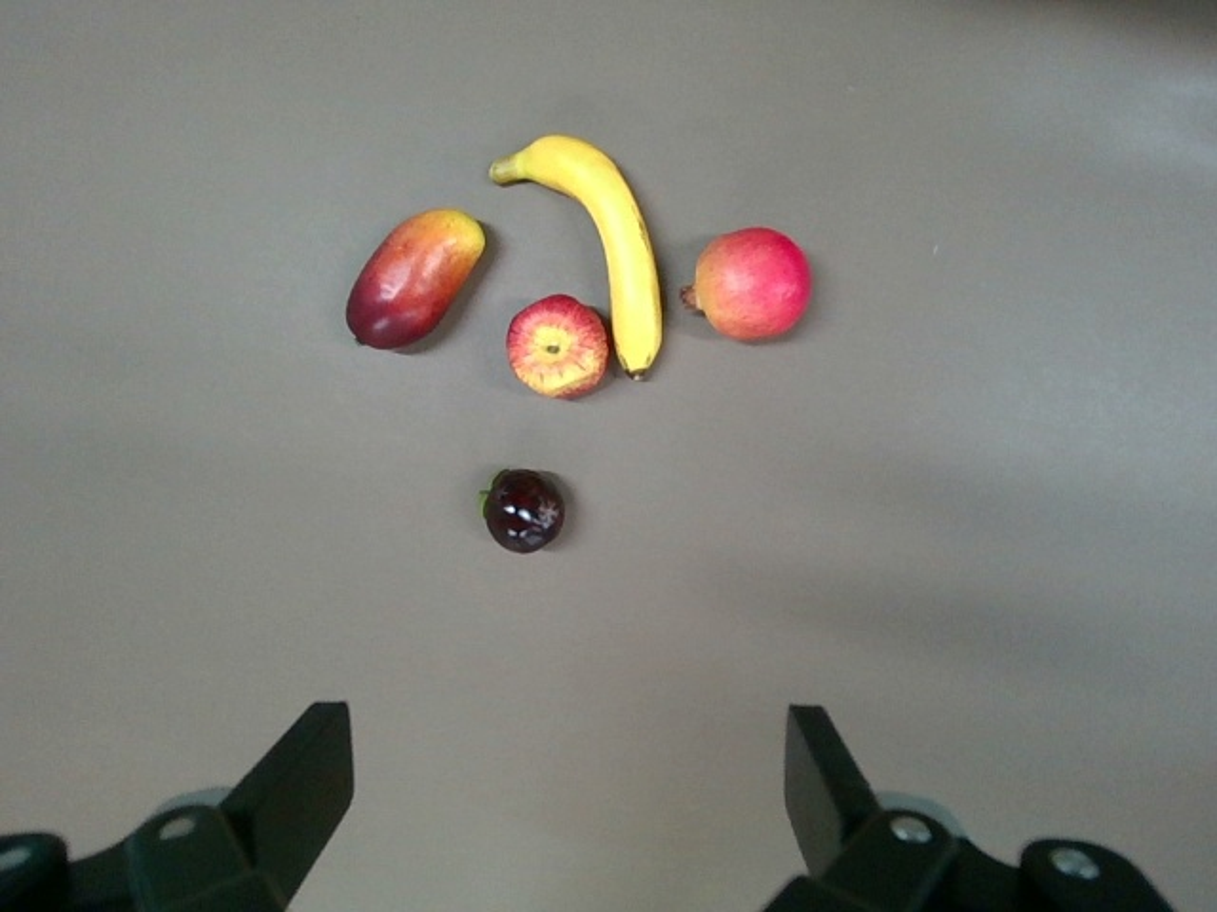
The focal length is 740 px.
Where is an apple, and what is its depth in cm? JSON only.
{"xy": [556, 337], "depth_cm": 50.2}
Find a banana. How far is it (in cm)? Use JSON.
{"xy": [567, 166], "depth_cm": 51.7}
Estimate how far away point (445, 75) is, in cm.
55.2
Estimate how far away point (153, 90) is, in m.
0.58
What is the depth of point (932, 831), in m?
0.10
